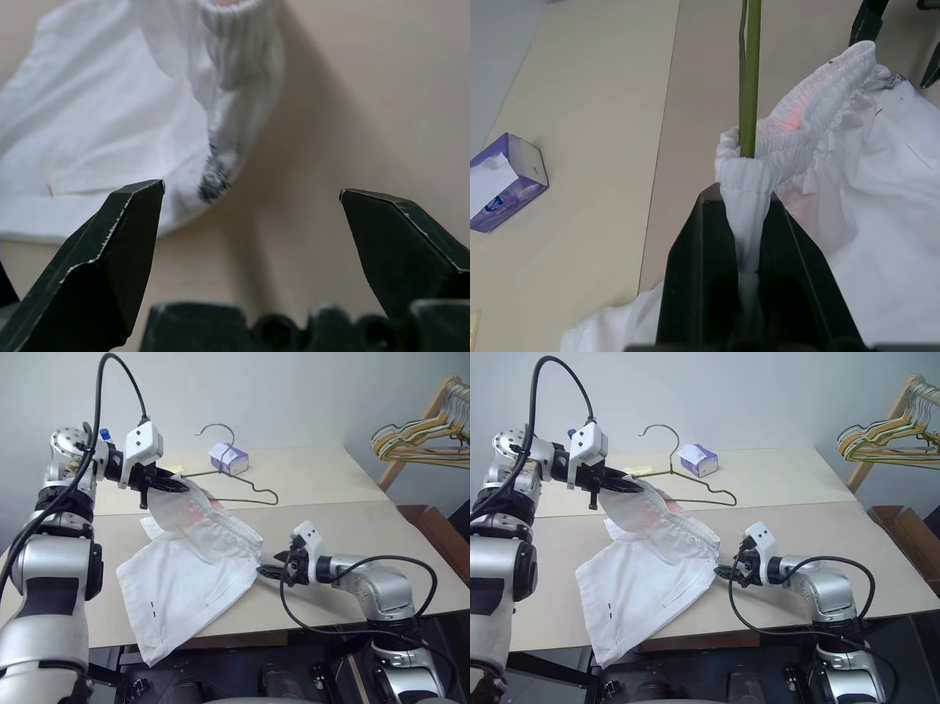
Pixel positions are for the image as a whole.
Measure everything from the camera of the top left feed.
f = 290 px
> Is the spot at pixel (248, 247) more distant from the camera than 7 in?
No
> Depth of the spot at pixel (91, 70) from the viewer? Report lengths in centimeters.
25.0
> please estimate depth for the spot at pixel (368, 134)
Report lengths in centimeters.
14.3
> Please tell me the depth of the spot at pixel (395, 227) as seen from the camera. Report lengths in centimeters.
7.2
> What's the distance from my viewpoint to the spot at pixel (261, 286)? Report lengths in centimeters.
12.4
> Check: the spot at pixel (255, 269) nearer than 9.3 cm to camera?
No
